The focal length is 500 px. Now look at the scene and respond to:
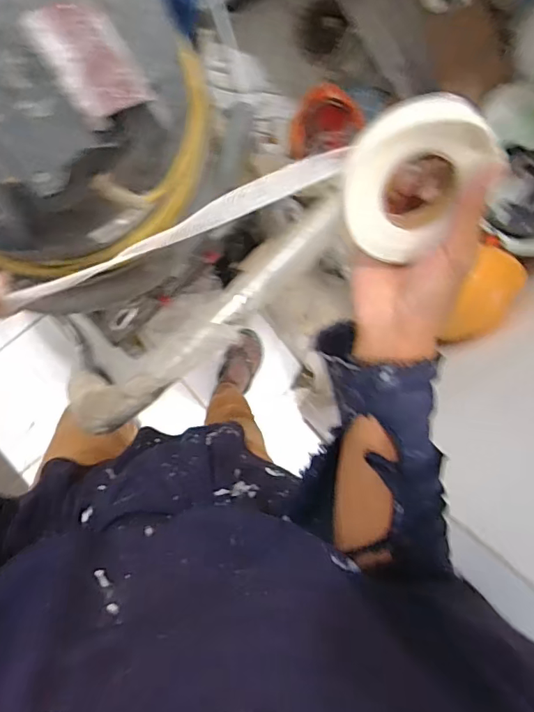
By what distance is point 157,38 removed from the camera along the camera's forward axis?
21.48 inches

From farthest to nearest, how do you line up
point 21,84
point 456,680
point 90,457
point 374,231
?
1. point 90,457
2. point 21,84
3. point 374,231
4. point 456,680

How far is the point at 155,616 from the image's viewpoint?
0.290 metres

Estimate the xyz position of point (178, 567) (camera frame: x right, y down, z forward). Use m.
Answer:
(-0.061, 0.147, 0.349)

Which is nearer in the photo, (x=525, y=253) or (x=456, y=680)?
(x=456, y=680)

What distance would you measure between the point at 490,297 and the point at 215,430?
692 mm

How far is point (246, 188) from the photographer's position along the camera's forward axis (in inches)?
13.23

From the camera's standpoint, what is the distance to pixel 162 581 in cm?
33.2

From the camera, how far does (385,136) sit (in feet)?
0.997

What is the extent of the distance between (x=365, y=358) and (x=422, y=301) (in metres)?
0.060

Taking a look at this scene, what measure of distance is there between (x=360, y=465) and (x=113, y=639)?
8.03 inches

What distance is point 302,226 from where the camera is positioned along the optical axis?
0.592 meters

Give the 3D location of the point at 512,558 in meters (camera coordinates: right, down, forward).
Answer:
(0.240, 0.198, 0.495)

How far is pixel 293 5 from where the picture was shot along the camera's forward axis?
4.725ft

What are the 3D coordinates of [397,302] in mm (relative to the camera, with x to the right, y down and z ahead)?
(92, -38, 353)

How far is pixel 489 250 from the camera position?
3.305 ft

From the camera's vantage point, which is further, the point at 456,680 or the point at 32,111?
the point at 32,111

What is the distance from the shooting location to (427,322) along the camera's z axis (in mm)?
352

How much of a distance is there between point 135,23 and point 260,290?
0.319 metres

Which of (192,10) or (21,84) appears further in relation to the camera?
(192,10)

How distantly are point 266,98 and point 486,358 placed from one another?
1164 mm

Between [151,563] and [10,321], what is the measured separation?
1.252 m

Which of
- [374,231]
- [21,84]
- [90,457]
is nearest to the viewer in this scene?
[374,231]
